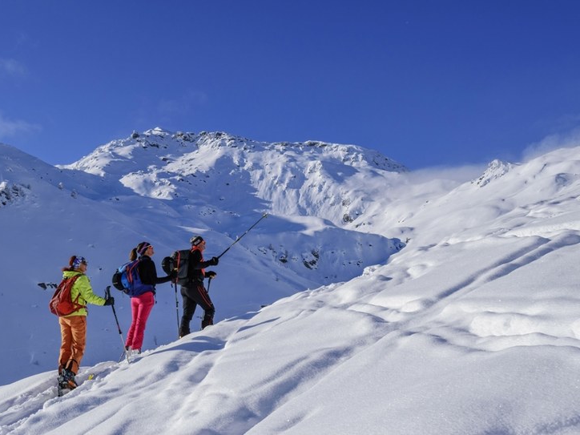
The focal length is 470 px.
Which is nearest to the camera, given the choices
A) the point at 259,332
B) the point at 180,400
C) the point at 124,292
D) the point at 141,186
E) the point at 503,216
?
the point at 180,400

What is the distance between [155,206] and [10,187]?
634 inches

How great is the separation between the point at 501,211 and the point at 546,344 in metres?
63.1

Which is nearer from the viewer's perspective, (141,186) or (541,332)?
(541,332)

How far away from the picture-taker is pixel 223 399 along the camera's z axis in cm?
391

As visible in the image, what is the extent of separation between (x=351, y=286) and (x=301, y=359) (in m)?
3.40

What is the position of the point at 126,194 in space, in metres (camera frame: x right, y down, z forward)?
(-17.92, -2.55, 51.29)

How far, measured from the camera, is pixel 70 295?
650 centimetres

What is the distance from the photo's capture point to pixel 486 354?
11.2ft

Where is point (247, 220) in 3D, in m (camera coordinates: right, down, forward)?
(-5.52, 0.42, 60.35)

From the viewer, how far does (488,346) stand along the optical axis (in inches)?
145

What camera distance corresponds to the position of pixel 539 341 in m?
3.46

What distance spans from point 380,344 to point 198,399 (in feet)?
5.56

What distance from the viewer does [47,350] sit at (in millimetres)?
13646

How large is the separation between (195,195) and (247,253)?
149 feet

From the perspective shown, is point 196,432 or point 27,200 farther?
point 27,200

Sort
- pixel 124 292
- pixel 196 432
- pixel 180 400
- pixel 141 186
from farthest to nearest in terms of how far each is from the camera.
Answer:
1. pixel 141 186
2. pixel 124 292
3. pixel 180 400
4. pixel 196 432

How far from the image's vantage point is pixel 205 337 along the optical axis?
6.85m

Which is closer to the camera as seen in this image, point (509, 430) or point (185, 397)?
point (509, 430)

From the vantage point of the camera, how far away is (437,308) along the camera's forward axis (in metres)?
5.21

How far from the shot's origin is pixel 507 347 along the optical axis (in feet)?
11.7

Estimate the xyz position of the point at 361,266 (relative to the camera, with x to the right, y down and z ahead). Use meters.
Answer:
(7.77, 5.32, 51.37)

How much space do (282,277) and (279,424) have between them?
2327cm
